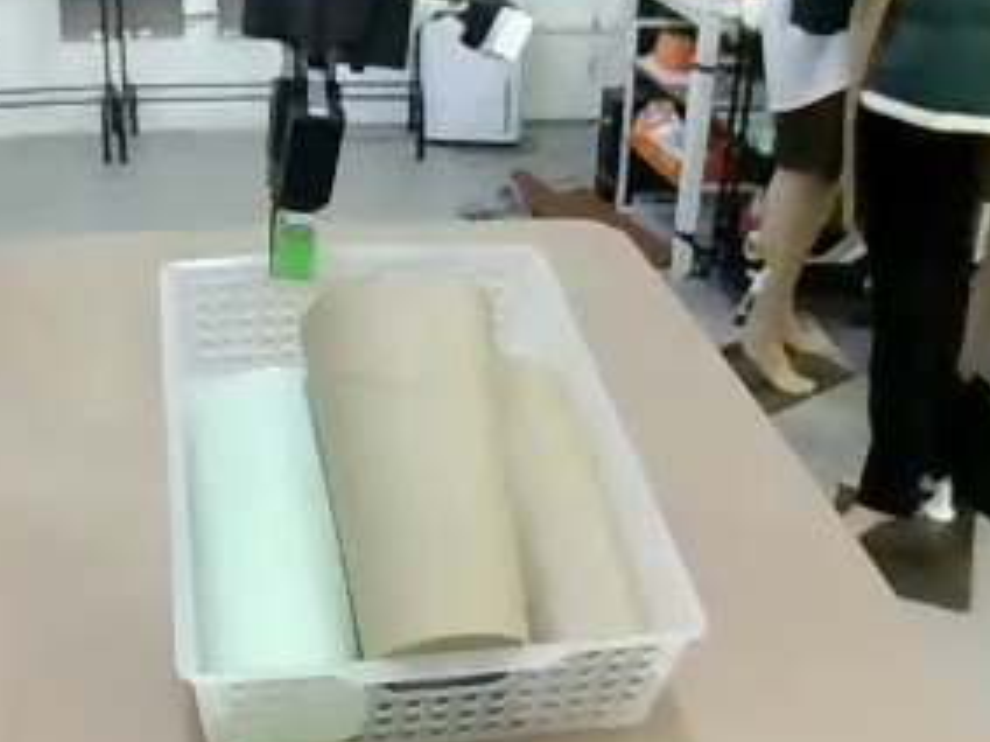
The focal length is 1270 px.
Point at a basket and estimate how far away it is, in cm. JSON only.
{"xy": [225, 313], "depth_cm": 67.1}
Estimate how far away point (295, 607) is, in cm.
49.3
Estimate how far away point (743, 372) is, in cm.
262.6
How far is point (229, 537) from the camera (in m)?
0.525
